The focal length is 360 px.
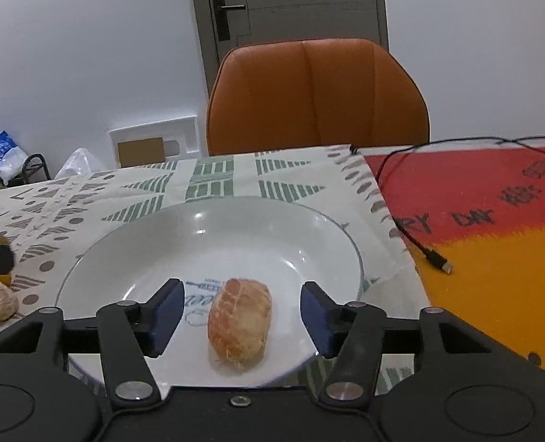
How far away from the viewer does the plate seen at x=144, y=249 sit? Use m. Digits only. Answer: 0.292
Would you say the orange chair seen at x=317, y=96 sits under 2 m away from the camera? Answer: Yes
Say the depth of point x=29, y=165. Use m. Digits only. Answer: 1.680
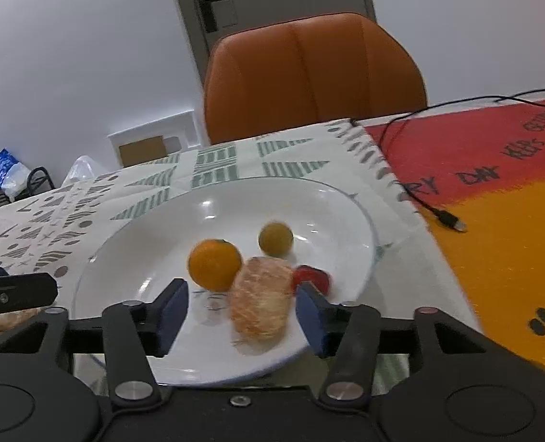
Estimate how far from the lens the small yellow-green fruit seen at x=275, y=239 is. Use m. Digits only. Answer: 0.259
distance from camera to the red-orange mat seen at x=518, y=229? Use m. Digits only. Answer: 0.247
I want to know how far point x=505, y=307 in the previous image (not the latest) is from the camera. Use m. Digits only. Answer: 0.224
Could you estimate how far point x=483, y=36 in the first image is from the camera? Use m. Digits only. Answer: 0.805
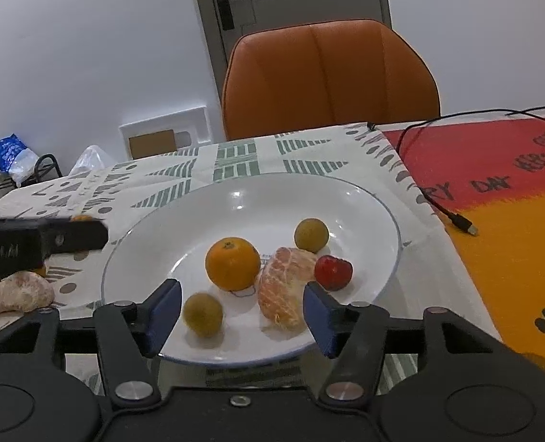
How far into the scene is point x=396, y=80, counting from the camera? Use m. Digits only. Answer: 0.729
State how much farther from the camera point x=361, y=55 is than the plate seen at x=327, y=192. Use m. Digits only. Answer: 0.438
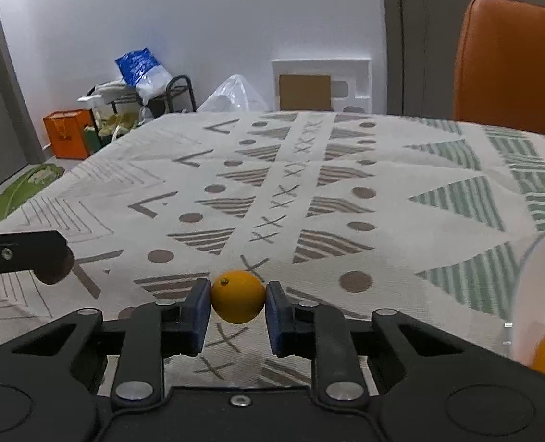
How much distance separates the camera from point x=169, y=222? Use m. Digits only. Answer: 0.273
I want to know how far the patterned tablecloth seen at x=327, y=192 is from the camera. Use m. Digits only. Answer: 0.286
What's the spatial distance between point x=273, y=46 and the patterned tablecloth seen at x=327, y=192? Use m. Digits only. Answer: 1.512
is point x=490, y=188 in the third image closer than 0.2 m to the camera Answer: No
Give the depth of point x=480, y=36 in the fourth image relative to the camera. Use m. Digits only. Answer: 0.474
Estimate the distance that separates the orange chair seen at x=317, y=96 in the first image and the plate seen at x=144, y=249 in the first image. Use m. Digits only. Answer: 0.606
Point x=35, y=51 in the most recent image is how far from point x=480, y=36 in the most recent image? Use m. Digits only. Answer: 2.744
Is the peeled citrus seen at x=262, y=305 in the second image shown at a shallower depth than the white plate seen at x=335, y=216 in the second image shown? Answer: Yes
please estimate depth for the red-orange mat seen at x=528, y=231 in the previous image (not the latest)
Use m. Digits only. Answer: 0.263
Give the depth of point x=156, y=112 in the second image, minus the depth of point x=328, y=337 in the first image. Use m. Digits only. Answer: 1.587
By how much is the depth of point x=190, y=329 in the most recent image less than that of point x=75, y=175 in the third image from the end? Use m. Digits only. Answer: 1.503
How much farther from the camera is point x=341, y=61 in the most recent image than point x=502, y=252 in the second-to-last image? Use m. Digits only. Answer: 1.231
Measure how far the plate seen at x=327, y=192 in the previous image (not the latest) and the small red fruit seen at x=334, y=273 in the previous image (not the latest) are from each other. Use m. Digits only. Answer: 0.092
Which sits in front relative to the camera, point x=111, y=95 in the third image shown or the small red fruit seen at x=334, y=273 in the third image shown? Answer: small red fruit seen at x=334, y=273 in the third image shown
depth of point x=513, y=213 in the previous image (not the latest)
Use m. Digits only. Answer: 0.289
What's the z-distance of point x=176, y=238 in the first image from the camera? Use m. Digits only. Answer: 0.306
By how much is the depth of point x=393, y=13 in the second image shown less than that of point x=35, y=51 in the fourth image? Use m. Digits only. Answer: 0.689
